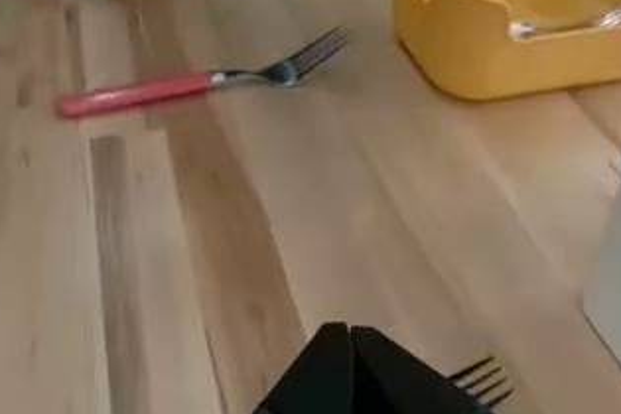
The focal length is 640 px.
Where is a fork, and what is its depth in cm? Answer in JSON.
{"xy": [290, 69], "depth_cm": 43.0}
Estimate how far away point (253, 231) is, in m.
0.335
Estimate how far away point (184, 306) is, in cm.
30.1
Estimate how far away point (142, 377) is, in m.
0.276
